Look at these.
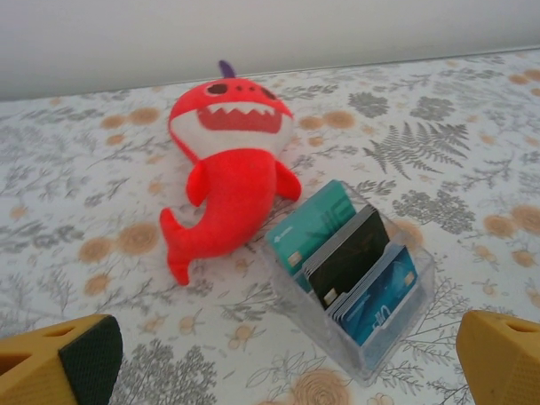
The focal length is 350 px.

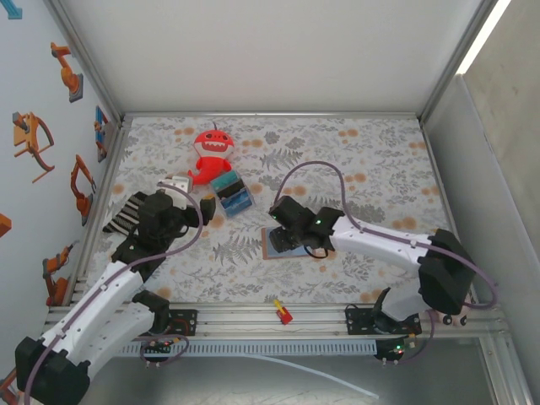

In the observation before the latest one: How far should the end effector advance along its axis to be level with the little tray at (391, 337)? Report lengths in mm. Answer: 127
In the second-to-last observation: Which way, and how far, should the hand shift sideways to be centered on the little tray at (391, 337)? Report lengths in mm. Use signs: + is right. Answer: 81
